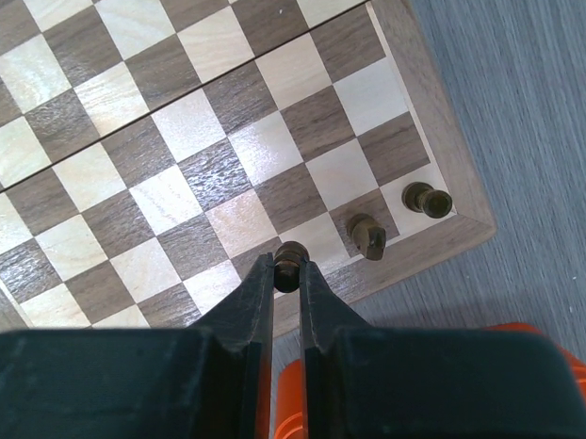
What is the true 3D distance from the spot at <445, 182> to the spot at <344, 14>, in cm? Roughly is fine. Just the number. 10
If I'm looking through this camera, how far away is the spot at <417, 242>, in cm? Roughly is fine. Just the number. 21
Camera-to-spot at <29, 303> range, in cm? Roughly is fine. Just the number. 21
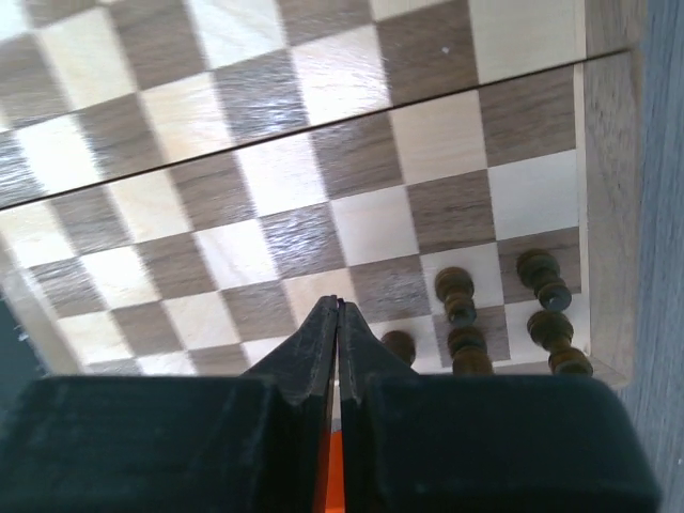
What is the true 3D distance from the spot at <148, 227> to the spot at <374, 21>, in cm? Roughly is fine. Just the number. 12
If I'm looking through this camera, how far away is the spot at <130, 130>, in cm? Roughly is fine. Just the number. 16
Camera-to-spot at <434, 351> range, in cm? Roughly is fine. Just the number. 19
